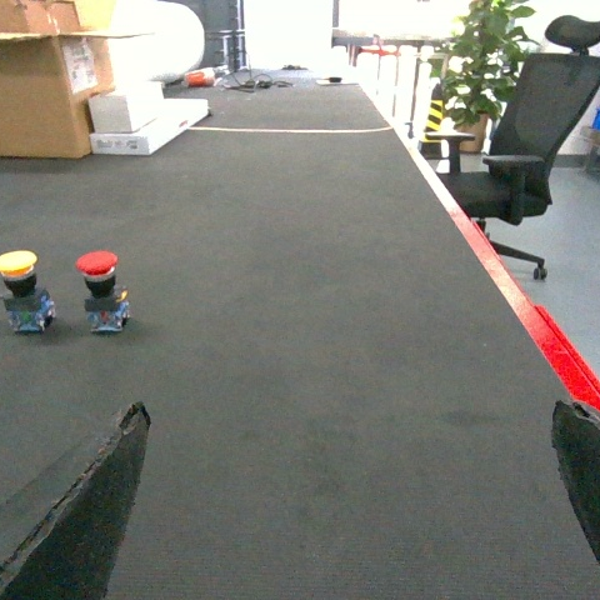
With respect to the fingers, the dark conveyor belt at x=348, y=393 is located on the right.
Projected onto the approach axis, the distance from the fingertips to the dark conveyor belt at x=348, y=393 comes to 0.271 m.
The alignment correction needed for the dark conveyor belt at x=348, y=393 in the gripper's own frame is 0.027 m to the right and 0.214 m down.
